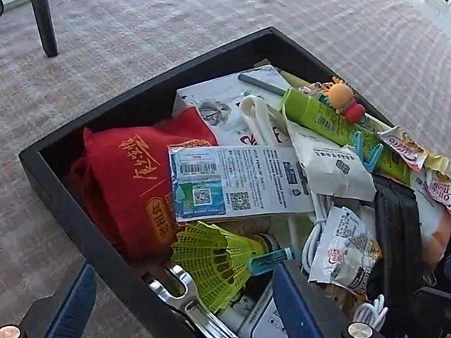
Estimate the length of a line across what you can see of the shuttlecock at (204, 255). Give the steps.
Real size ≈ 5.5 cm
Edge pixels: (177, 237), (246, 282)
Size in the image = √((246 − 177)² + (282 − 237)²) = 82 px
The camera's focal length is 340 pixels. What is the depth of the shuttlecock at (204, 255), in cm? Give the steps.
Distance = focal length × real size ÷ size in the image = 340 × 5.5 ÷ 82 = 22.8 cm
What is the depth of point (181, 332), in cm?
17.6
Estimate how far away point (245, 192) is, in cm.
22.3
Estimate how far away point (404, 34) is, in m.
0.60
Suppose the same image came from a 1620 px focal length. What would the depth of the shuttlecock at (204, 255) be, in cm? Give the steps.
Distance = focal length × real size ÷ size in the image = 1620 × 5.5 ÷ 82 = 108.7 cm
